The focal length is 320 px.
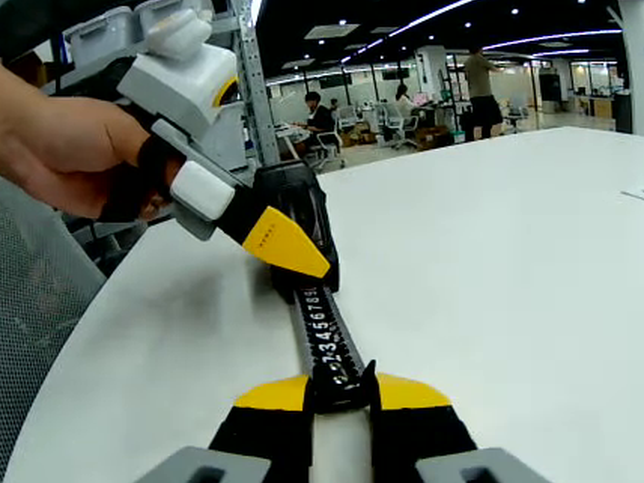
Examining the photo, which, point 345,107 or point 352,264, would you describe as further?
point 345,107

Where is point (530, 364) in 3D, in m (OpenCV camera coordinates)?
(0.091, 0.057, 0.112)

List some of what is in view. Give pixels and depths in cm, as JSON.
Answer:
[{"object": "blade", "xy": [325, 336], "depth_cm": 14.8}]

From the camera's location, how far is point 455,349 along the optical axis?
0.137m

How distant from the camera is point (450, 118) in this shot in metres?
4.426

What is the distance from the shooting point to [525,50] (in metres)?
4.478

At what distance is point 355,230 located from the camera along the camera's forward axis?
0.999ft

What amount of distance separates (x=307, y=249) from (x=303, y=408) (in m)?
0.110

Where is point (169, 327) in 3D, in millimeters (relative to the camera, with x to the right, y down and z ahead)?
(-111, 63, 206)

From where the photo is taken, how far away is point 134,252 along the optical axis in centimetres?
40.3

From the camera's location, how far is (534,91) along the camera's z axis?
14.636 ft

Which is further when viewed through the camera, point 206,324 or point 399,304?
point 206,324

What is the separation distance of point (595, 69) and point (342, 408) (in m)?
7.240

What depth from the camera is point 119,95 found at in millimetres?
169

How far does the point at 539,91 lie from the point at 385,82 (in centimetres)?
305.8

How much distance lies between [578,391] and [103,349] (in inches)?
11.33

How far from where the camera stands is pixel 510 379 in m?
0.109

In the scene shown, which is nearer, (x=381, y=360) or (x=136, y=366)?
(x=381, y=360)
